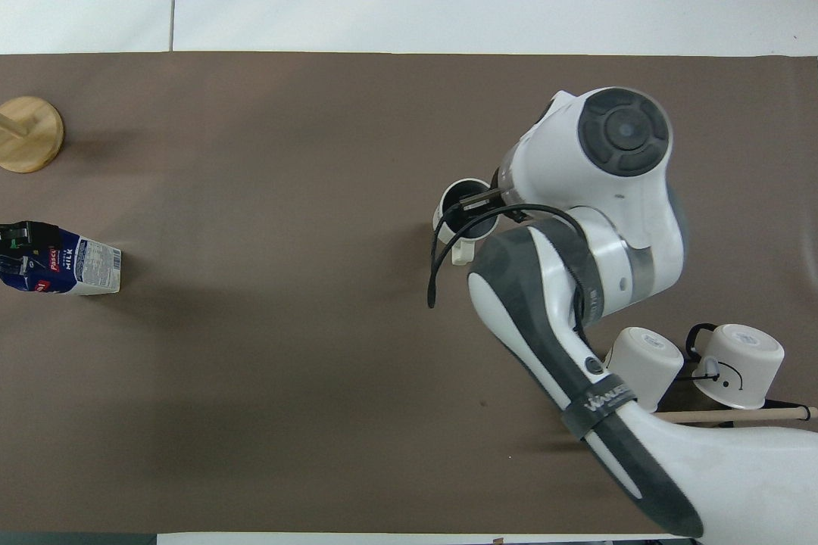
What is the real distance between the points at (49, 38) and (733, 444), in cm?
112.7
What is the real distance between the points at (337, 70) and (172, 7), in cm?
31.9
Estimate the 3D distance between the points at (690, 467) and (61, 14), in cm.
112.9
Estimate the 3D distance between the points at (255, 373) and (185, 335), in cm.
13.0
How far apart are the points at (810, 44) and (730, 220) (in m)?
0.353
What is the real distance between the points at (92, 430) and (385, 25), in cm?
83.0
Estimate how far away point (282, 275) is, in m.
0.853
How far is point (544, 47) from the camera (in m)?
0.904
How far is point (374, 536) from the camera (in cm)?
81.4
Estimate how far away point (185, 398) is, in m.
0.835
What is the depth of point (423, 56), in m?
0.893
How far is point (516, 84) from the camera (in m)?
0.888
